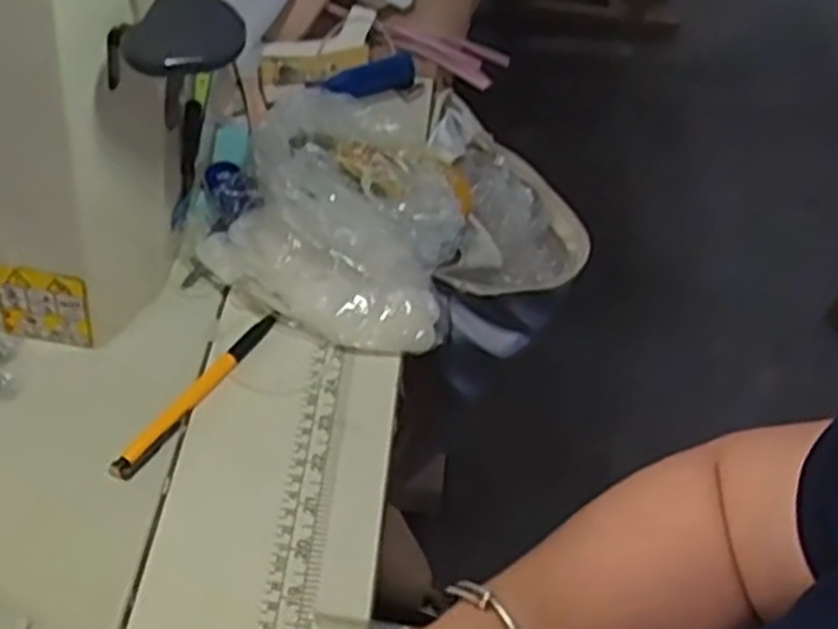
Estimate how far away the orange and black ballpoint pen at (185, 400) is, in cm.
49.8
